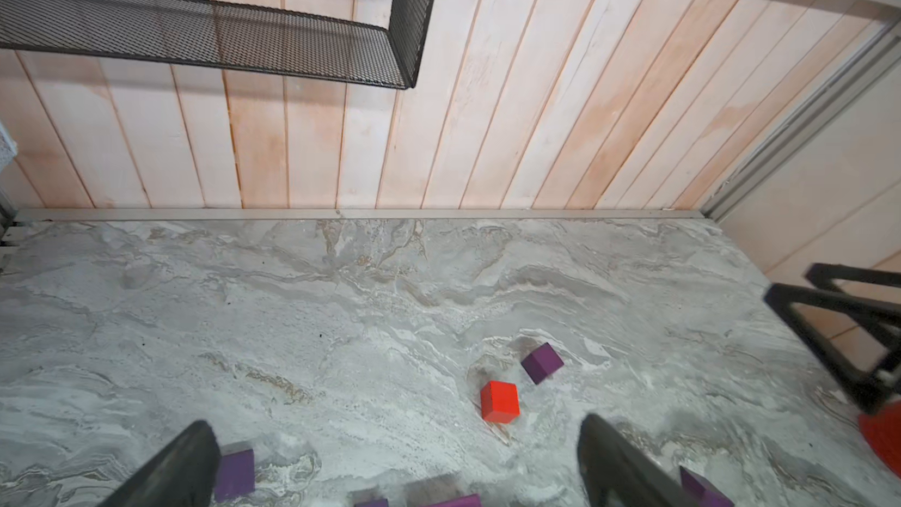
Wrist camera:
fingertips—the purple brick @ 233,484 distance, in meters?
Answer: Something like 0.289 m.
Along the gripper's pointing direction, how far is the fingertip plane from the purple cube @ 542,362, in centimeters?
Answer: Looks like 23.7 cm.
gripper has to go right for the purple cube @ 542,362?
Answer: yes
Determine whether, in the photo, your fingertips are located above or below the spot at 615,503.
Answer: The fingertips appear above the spot at 615,503 in the photo.
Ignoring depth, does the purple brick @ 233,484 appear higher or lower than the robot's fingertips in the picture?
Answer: In the picture, the purple brick @ 233,484 appears lower than the robot's fingertips.
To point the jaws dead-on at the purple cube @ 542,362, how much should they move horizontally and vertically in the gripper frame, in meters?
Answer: The gripper should go 0.162 m to the right and 0.224 m down.
